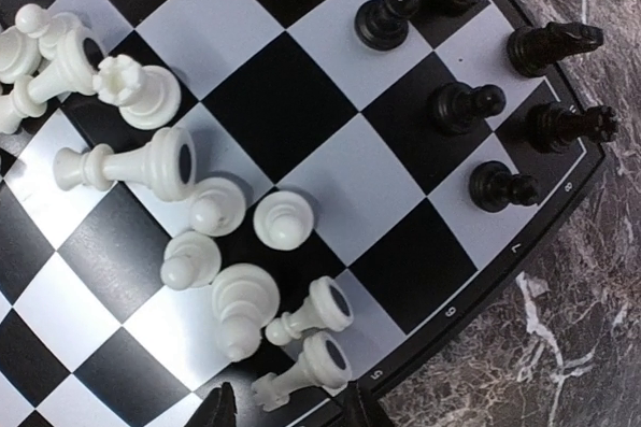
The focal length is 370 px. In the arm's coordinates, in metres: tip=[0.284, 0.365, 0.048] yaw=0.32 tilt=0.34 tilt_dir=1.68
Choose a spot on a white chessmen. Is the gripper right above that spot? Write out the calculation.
White chessmen: pixel (244, 290)
Where the gripper would land: (287, 387)
Offset right in the image ≈ -0.011 m
Offset up in the image ≈ 0.032 m
Image right, in the arm's axes = (cos(yaw), sin(yaw)) = (cos(0.32), sin(0.32)) = (0.949, 0.315)
Image up, in the arm's axes = (-sin(yaw), cos(yaw)) = (-0.315, 0.949)
Move = offset right * image right + offset up * image up = -0.011 * (0.949, 0.315) + 0.032 * (-0.315, 0.949) = (-0.021, 0.027) m
Target = tip + move = (0.284, 0.365) + (-0.021, 0.027) = (0.263, 0.392) m
Length of the move = sqrt((-0.021)^2 + 0.027^2) = 0.034 m
Lined up (within 0.02 m)? 0.034 >= 0.02, so no
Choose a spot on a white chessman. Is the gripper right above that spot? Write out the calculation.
White chessman: pixel (323, 366)
Where the gripper would land: (287, 387)
Offset right in the image ≈ 0.009 m
Offset up in the image ≈ 0.012 m
Image right, in the arm's axes = (cos(yaw), sin(yaw)) = (cos(0.32), sin(0.32)) = (0.949, 0.315)
Image up, in the arm's axes = (-sin(yaw), cos(yaw)) = (-0.315, 0.949)
Move = offset right * image right + offset up * image up = 0.009 * (0.949, 0.315) + 0.012 * (-0.315, 0.949) = (0.005, 0.014) m
Target = tip + move = (0.284, 0.365) + (0.005, 0.014) = (0.289, 0.379) m
Length of the move = sqrt(0.005^2 + 0.014^2) = 0.015 m
Lined up (within 0.02 m)? 0.015 < 0.02, so yes
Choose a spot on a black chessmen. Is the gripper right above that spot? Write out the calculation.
Black chessmen: pixel (382, 19)
Where the gripper would land: (287, 387)
Offset right in the image ≈ 0.026 m
Offset up in the image ≈ 0.103 m
Image right, in the arm's axes = (cos(yaw), sin(yaw)) = (cos(0.32), sin(0.32)) = (0.949, 0.315)
Image up, in the arm's axes = (-sin(yaw), cos(yaw)) = (-0.315, 0.949)
Move = offset right * image right + offset up * image up = 0.026 * (0.949, 0.315) + 0.103 * (-0.315, 0.949) = (-0.008, 0.106) m
Target = tip + move = (0.284, 0.365) + (-0.008, 0.106) = (0.276, 0.471) m
Length of the move = sqrt((-0.008)^2 + 0.106^2) = 0.106 m
Lined up (within 0.02 m)? 0.106 >= 0.02, so no
